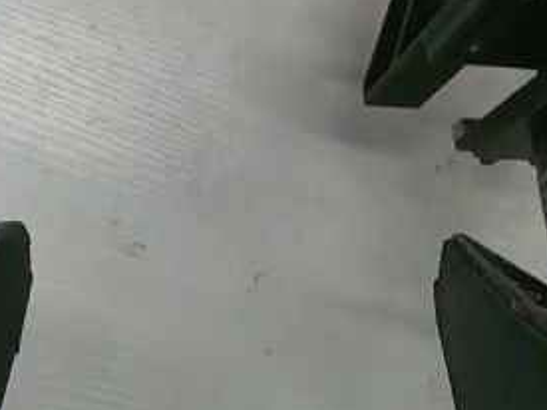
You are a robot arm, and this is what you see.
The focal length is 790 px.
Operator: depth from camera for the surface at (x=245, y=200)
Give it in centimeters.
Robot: Around 32.5 cm.
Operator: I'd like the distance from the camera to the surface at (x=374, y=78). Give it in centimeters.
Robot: Around 28.2 cm.
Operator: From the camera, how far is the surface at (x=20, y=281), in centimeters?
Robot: Around 14.5 cm.
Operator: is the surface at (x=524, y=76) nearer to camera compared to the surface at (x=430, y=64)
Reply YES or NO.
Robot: NO.
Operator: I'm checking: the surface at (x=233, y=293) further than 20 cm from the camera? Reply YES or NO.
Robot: YES.
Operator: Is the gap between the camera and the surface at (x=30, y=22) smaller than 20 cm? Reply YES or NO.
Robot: NO.
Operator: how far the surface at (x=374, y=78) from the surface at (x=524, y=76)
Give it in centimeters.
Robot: Around 11.7 cm.
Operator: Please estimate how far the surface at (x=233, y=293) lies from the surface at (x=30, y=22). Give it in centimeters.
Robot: Around 13.4 cm.
